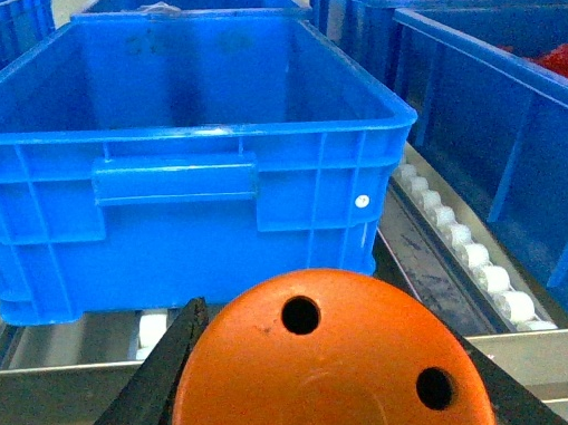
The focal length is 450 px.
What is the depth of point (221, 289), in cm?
35.4
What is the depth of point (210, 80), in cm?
66.1
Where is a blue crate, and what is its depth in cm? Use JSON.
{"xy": [148, 163], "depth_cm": 27.4}
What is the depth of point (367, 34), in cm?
72.1
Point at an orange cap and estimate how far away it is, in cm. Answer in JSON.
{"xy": [325, 383], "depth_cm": 6.3}
